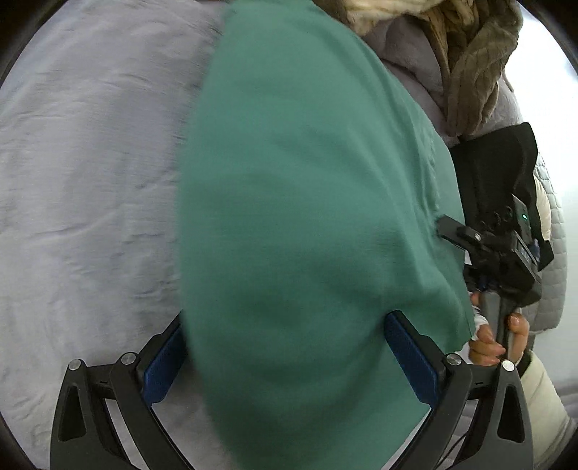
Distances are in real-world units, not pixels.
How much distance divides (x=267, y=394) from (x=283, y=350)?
1.05 inches

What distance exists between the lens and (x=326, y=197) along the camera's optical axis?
9.2 cm

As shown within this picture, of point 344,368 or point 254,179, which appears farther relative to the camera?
point 344,368

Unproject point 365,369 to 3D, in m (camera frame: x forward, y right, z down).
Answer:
(0.110, 0.045, 0.071)

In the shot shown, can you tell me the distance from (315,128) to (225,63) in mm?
57

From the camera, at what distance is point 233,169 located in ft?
0.266

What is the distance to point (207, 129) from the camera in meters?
0.080

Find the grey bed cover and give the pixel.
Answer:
[90,181]

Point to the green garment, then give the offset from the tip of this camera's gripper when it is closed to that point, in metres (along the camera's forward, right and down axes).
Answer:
(307, 217), offset (-0.042, 0.008, -0.046)

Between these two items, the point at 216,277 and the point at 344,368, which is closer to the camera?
the point at 216,277

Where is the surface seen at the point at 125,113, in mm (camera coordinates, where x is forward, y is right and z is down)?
(76, -83, -68)

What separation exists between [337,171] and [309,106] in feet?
0.113

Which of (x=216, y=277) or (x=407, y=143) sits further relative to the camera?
(x=407, y=143)

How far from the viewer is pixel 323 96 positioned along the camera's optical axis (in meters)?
0.093

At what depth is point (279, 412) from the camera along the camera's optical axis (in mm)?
93

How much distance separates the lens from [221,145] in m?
0.080

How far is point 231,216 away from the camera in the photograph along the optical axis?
8.1 cm

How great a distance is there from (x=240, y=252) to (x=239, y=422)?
0.294 feet

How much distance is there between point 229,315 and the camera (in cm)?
8.1
